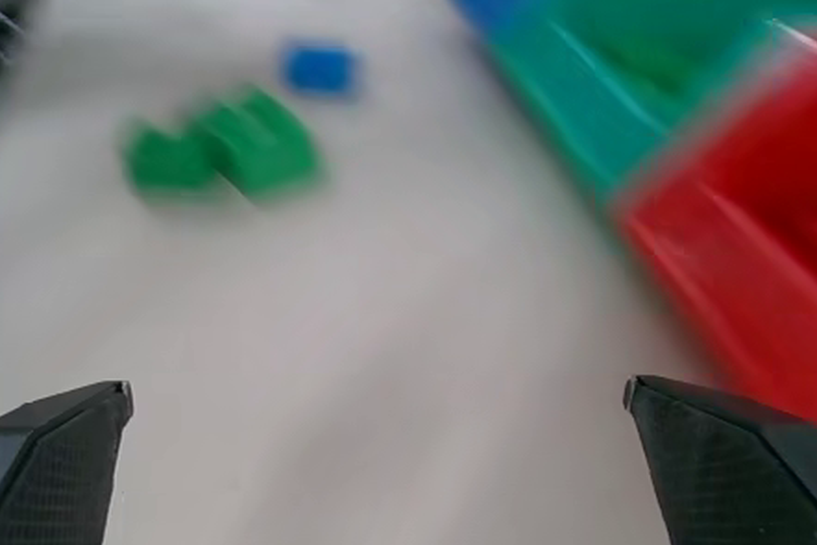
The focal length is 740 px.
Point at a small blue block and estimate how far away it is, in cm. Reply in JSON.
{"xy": [315, 67], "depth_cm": 32.1}
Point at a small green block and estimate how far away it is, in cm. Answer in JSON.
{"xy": [163, 159], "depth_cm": 26.1}
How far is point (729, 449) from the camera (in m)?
0.079
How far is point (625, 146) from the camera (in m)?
0.220
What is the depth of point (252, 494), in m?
0.174
